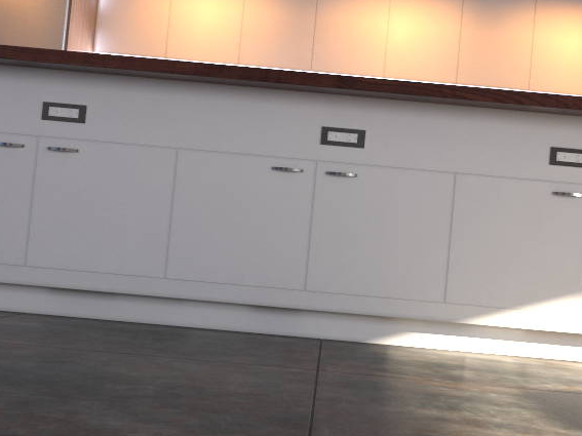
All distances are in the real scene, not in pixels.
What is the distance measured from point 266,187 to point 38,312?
0.97 meters

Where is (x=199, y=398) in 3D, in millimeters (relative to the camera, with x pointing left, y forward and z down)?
(180, 1805, 357)

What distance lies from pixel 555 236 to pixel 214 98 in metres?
1.36

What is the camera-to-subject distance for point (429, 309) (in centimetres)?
333

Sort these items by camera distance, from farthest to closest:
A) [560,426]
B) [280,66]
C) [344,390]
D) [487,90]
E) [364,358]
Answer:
[280,66] → [487,90] → [364,358] → [344,390] → [560,426]

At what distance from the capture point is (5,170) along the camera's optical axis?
135 inches

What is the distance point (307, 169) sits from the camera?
337 cm

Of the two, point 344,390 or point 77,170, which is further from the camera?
point 77,170

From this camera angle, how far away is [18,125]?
3.42 meters

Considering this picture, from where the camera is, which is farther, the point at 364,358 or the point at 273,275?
the point at 273,275

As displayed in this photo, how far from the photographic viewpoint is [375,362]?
272cm

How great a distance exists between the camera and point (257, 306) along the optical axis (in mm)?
3412

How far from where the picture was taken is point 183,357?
2.46 meters

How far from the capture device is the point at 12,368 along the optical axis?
78.8 inches

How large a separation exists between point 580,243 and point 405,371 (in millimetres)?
1119

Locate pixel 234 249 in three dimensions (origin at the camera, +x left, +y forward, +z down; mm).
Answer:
(207, 3367, 118)

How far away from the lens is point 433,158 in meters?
3.35

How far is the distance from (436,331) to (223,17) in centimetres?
340

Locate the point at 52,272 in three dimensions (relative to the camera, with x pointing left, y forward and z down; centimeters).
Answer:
(87, 340, 20)

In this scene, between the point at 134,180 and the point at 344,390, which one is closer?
the point at 344,390

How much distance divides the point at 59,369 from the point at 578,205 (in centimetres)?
206

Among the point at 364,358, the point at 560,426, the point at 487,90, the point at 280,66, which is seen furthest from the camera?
the point at 280,66
